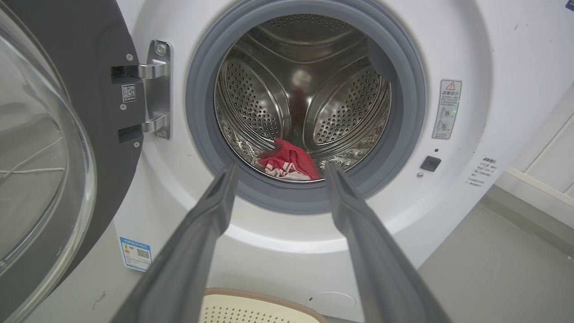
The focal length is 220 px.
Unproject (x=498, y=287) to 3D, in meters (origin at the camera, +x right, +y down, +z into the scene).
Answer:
(0.795, 0.493, 0.776)

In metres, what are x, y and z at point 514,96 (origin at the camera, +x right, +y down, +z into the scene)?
(0.284, -0.074, 0.260)

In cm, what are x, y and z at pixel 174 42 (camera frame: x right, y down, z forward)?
(-14.6, -14.9, 28.8)

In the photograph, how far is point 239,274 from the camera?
483 millimetres

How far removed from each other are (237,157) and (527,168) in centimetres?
182.1

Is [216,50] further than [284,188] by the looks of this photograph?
No

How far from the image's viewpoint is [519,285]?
802mm

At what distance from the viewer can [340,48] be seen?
609mm

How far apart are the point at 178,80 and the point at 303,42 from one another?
41.2cm

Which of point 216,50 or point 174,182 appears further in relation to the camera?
point 174,182

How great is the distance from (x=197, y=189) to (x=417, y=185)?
377 millimetres

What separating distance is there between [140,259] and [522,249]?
1.591m

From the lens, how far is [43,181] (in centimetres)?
21.7

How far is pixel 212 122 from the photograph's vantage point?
0.384 metres

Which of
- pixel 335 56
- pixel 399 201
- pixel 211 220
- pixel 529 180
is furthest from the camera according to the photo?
pixel 529 180

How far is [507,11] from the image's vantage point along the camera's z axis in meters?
0.221

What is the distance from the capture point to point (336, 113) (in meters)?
0.719

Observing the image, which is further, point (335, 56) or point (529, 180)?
point (529, 180)

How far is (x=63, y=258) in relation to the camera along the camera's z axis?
0.183m

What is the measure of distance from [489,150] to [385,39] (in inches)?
8.35

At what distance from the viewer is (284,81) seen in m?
0.674

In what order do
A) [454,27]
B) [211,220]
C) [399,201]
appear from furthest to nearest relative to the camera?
[399,201] > [454,27] > [211,220]

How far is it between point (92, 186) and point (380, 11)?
33.8cm
